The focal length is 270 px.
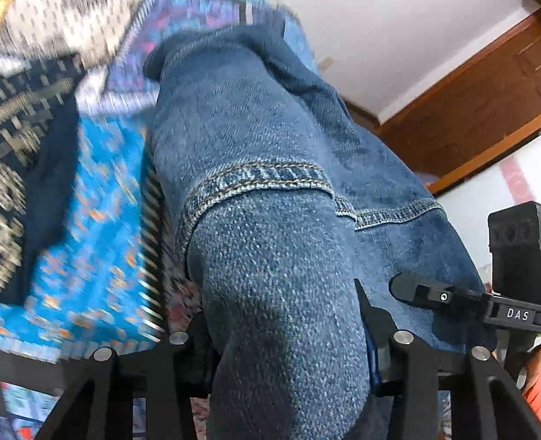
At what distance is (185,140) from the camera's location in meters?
0.12

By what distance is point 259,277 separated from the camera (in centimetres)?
8.1

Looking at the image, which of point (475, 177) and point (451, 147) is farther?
point (451, 147)

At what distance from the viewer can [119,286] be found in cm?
15.9

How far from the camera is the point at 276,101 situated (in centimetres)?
12.8

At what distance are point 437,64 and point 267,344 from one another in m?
2.39

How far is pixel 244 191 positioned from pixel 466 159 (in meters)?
1.98

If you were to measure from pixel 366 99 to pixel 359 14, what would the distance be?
85.1 centimetres

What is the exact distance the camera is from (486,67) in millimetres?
1257

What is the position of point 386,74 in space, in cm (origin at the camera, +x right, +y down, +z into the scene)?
(86.5, -111.3, 168.6)

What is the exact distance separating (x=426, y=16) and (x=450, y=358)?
1.99 metres

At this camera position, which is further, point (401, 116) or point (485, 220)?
point (401, 116)

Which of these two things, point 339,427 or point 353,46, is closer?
point 339,427

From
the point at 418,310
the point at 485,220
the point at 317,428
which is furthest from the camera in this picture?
the point at 485,220

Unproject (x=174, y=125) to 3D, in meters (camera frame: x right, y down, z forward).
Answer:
(-0.050, -0.048, 0.126)

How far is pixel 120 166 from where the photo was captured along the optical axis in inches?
7.55

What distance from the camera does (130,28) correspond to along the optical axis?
311 mm

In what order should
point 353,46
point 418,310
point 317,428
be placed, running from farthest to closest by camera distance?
point 353,46 → point 418,310 → point 317,428

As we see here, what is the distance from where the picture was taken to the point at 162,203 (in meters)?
0.20

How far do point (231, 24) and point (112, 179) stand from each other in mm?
366

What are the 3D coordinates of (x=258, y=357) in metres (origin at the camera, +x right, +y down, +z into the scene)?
(-0.004, 0.040, 0.070)

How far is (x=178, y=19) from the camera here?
33.6cm

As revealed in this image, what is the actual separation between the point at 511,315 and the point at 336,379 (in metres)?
0.13
